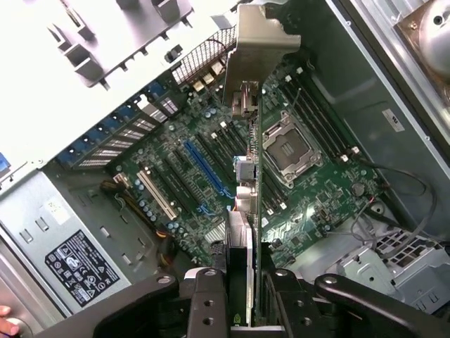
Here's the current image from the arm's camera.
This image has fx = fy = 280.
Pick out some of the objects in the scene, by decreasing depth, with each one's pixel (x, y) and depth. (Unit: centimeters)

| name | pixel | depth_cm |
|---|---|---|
| grey metal panel | [28, 302] | 44.4 |
| black cable | [367, 234] | 44.0 |
| grey metal panel | [112, 33] | 42.0 |
| green motherboard | [182, 175] | 41.6 |
| open metal computer case | [356, 136] | 41.0 |
| black cable | [117, 190] | 35.5 |
| grey metal panel | [425, 287] | 35.2 |
| grey metal panel | [346, 74] | 32.5 |
| grey metal panel | [19, 210] | 27.2 |

